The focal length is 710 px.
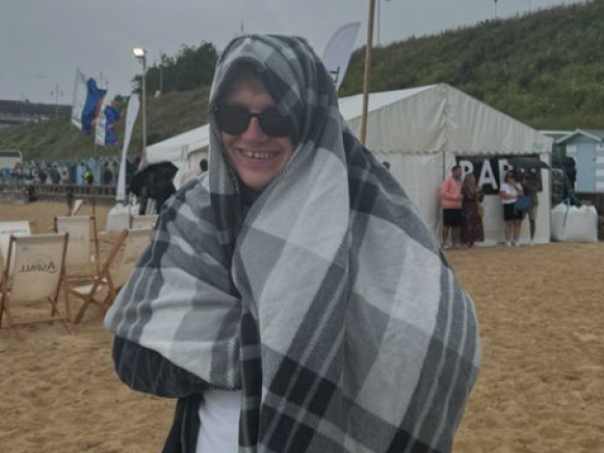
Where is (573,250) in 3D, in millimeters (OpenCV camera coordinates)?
(4766, 415, 12281)

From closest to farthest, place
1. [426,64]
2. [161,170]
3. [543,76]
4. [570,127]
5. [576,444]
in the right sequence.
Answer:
[576,444] → [161,170] → [570,127] → [543,76] → [426,64]

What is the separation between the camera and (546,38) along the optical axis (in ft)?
130

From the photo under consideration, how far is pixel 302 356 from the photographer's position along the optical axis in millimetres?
1061

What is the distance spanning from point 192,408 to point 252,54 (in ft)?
2.08

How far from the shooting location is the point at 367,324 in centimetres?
111

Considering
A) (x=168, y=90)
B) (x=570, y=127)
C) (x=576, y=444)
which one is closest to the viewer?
(x=576, y=444)

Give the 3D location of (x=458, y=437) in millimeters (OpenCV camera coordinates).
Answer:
(854, 1155, 3855)

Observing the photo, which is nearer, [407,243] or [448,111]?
[407,243]

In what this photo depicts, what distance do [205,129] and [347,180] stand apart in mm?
14608

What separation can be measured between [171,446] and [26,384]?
4.02m

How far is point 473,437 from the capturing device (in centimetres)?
384

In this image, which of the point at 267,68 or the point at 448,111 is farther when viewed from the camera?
the point at 448,111

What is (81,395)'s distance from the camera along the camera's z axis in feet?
15.5

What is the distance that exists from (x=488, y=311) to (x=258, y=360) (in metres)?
6.38

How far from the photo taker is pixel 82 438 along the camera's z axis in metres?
3.96

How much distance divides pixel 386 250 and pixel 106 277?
622 cm

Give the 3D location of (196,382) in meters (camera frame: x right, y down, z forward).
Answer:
(-0.18, 0.26, 1.21)

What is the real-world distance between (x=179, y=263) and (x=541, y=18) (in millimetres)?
46165

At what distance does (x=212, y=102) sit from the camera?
4.13 ft

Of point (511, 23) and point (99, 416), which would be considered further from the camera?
point (511, 23)

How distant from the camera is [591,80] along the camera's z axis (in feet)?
106

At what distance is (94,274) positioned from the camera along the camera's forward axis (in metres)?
8.92
